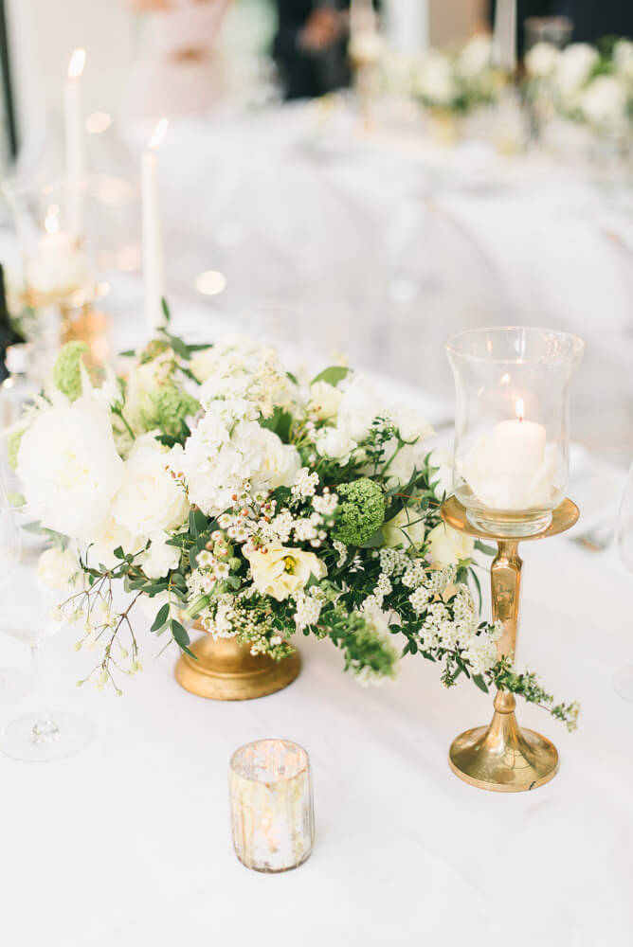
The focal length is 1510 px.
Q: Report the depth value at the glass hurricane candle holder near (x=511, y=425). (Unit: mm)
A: 1006 millimeters
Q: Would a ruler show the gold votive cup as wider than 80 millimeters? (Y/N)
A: N
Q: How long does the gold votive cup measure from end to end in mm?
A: 87 millimeters
